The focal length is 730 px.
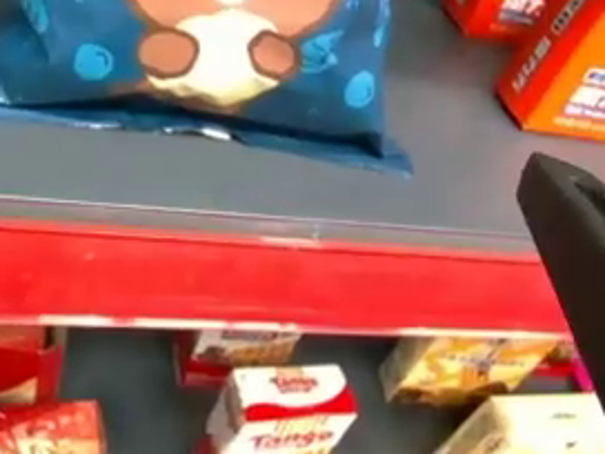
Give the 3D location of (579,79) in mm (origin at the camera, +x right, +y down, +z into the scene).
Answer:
(144, -78, 402)

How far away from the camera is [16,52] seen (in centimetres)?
27.1

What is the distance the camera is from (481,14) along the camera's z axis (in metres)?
0.486

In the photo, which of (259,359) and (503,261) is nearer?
(503,261)

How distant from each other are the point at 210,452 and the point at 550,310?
36.0cm

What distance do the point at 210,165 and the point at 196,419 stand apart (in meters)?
0.436

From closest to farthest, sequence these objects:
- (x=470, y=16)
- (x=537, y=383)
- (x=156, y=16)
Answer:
(x=156, y=16), (x=470, y=16), (x=537, y=383)

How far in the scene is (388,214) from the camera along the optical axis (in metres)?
0.331

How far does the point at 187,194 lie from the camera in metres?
0.294

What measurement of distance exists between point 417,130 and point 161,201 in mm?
160

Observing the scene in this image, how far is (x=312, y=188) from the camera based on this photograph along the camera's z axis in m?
0.326

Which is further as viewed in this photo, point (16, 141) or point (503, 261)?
point (503, 261)

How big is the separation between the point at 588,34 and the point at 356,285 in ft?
0.599

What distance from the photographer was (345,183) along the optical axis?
33.7 centimetres

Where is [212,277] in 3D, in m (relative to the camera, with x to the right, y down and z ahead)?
(-0.037, 0.020, 0.293)

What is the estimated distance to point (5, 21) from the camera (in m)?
0.276

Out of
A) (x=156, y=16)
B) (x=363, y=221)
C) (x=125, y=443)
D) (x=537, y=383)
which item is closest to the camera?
(x=156, y=16)

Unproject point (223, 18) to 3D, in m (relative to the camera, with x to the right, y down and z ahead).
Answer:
(-0.030, -0.079, 0.271)

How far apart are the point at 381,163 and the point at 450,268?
0.198 ft

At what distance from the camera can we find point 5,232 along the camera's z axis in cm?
25.3

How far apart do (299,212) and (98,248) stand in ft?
0.287

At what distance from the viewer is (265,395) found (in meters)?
0.581

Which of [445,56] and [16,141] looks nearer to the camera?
[16,141]
